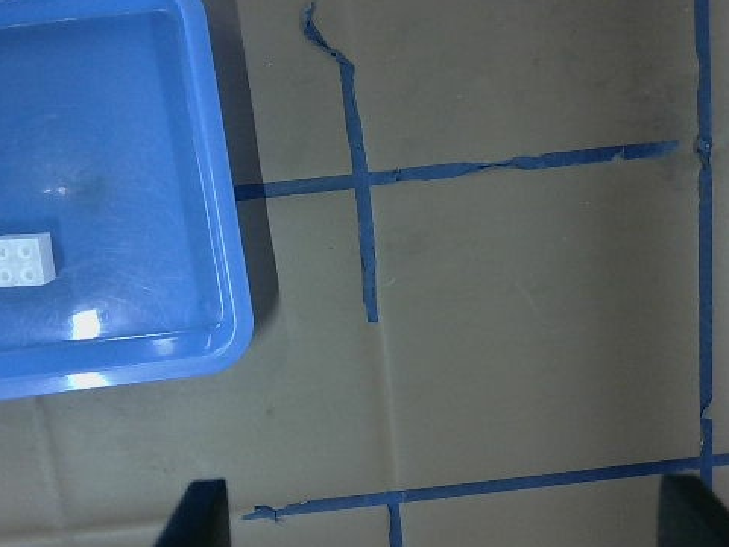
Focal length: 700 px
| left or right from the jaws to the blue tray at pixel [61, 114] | left |
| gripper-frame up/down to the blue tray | 4.4 inches up |
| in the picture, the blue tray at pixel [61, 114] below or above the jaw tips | above |
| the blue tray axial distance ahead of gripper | 12.5 inches |
